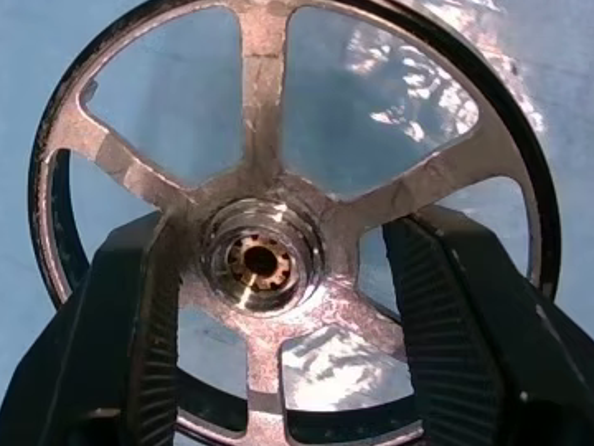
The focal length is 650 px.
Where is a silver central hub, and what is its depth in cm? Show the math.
Position in the image: (261, 246)
Edge pixels: (206, 251), (318, 260)
Size in the image = √((318 − 206)² + (260 − 251)²) = 112 px
Actual size ≈ 1.7 cm
Distance from the camera = focal length × actual size ÷ size in the image = 650 × 1.7 ÷ 112 = 9.9 cm
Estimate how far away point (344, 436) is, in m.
0.107
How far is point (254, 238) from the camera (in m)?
0.100
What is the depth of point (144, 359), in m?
0.069
